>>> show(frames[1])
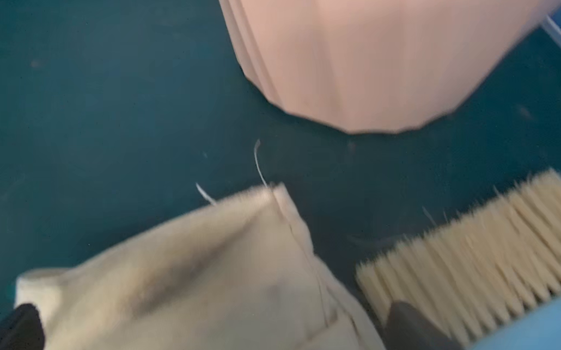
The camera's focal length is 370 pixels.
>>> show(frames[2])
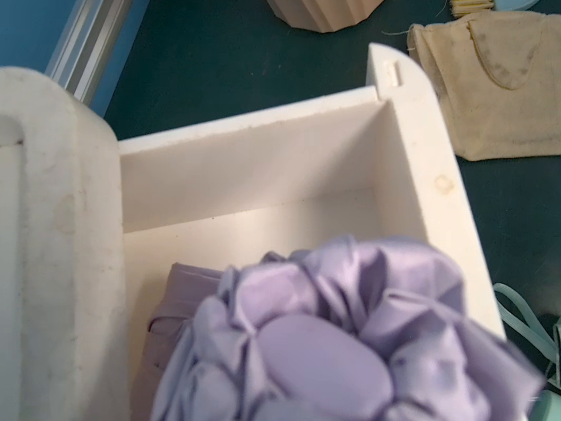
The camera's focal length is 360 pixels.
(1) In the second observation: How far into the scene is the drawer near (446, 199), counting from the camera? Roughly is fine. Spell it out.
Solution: Ten centimetres
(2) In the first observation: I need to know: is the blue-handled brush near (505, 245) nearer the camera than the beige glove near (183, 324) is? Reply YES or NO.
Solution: NO
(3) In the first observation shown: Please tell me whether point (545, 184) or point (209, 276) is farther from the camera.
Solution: Point (545, 184)
